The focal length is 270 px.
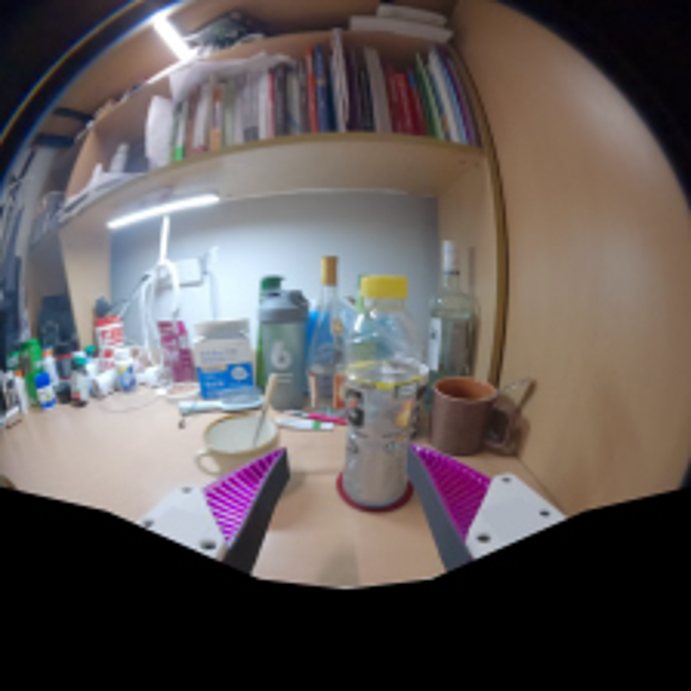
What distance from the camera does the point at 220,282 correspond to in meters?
0.726

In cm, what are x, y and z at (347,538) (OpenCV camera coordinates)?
(0.0, 19.3, 21.7)

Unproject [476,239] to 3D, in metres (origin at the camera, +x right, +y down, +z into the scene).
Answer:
(0.228, -0.185, 0.410)

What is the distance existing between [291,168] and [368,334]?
1.333 feet

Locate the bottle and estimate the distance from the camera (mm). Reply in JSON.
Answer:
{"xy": [380, 396], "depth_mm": 212}

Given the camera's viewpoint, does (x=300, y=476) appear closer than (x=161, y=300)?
Yes

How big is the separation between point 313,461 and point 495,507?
1.035ft

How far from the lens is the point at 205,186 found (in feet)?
1.440

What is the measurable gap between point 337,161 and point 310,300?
0.403m

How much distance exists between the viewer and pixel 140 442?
0.330 meters

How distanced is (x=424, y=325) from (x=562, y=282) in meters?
0.518

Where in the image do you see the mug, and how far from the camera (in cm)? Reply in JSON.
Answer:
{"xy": [464, 414], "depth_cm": 32.4}

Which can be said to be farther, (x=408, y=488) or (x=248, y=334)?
(x=248, y=334)

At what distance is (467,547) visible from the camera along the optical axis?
0.177 feet

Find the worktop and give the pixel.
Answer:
(109, 464)

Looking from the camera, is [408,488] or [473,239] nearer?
[408,488]

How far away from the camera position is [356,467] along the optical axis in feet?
0.820

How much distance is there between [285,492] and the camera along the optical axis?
28.2 cm

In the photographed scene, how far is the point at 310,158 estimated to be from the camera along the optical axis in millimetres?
385

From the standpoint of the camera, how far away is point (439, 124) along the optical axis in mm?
334
